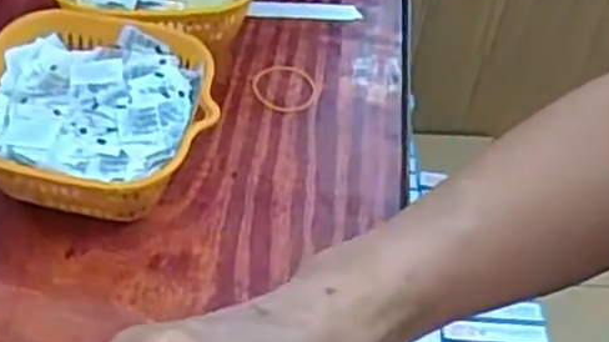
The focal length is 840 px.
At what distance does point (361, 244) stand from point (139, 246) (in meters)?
0.194

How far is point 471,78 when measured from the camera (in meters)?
0.952

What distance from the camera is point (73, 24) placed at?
1.719 feet

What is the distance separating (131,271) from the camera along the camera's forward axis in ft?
1.542

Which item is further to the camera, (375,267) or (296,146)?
(296,146)

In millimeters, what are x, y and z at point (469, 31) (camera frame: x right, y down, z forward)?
(173, -146, 911)

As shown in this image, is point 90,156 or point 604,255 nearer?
point 604,255

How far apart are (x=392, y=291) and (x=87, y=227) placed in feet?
0.794

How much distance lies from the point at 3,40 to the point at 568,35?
0.629 m

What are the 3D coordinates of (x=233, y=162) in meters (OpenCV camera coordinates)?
(-0.046, -0.005, 0.538)

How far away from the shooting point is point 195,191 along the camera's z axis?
51.8 cm

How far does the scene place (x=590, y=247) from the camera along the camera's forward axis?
1.232 ft

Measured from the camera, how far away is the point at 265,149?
54.9cm

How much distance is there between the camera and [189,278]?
472 millimetres

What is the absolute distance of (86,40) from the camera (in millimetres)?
533

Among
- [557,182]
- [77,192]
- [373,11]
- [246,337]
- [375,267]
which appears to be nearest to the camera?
[246,337]

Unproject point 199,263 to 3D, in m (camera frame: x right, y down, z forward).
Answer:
(-0.061, 0.054, 0.480)

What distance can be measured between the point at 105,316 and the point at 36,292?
0.042m

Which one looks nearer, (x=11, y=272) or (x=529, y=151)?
(x=529, y=151)

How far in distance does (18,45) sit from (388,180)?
0.251 m

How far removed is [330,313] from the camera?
291 millimetres

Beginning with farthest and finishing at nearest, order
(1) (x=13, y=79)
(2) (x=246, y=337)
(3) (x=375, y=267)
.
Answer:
(1) (x=13, y=79), (3) (x=375, y=267), (2) (x=246, y=337)

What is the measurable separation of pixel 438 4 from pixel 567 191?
1.801 feet
